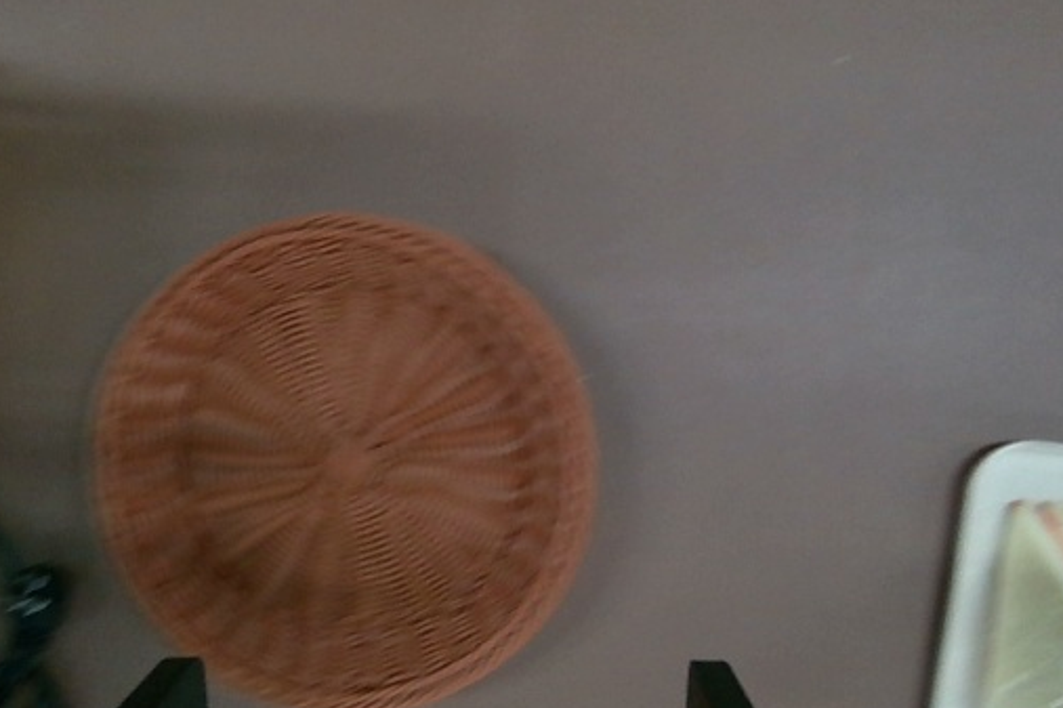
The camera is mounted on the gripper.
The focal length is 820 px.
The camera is 51.9cm above the table.
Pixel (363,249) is 5.0cm above the table.
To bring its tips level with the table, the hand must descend 36.1cm.
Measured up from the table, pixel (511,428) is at 1.6cm.
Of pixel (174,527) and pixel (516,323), pixel (516,323) is higher.
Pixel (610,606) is 0.0cm above the table.
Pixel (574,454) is 5.9cm above the table.
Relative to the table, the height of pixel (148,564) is 4.7cm.
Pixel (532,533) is 3.0cm above the table.
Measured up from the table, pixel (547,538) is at 4.3cm.
